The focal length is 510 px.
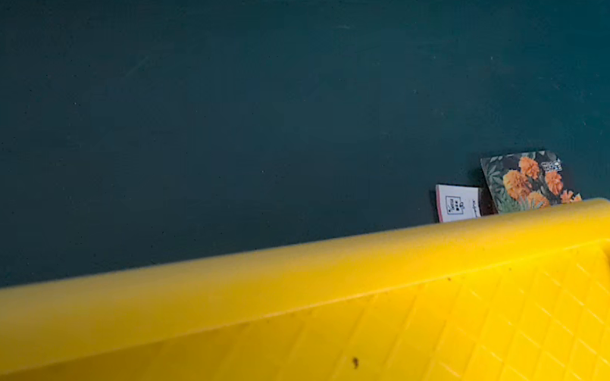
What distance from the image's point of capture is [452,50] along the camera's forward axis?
42.9 cm

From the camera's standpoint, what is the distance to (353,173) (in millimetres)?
363

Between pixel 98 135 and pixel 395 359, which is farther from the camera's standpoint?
pixel 98 135

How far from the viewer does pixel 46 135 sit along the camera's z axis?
12.43 inches

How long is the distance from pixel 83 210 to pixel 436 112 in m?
0.246

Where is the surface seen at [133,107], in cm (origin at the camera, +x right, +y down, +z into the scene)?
(-9.1, -4.2, 33.3)

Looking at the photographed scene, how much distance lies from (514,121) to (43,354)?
41.3cm

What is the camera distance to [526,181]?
1.335ft

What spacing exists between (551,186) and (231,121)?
10.55 inches

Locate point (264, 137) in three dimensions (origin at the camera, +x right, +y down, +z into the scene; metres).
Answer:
(-0.022, -0.030, 0.351)

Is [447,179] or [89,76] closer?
[89,76]

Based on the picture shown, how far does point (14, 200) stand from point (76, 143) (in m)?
0.039

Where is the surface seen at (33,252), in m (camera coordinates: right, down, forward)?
(-0.128, 0.031, 0.297)

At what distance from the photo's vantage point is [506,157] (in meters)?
0.407

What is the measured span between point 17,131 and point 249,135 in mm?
114

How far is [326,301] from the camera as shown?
4.38 inches

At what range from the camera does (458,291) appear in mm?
122

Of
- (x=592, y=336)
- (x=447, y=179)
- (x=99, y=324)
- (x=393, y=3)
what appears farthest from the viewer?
(x=393, y=3)

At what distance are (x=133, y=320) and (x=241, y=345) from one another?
0.019 metres

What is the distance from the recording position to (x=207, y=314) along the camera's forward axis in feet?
0.333

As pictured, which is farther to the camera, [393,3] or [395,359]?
[393,3]

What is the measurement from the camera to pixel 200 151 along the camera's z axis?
33.7 cm

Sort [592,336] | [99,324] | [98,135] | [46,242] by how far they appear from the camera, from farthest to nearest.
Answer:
[98,135], [46,242], [592,336], [99,324]
